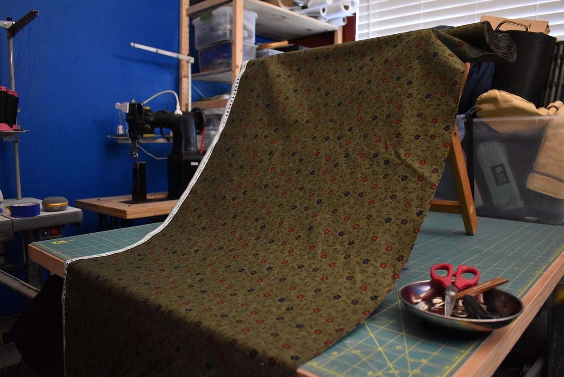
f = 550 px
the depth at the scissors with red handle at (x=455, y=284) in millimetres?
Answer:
1022 mm.
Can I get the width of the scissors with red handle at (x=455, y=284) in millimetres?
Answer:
78 mm.
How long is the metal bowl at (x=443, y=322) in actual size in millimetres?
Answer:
209 mm.
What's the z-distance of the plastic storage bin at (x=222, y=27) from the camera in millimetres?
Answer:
2387 mm.
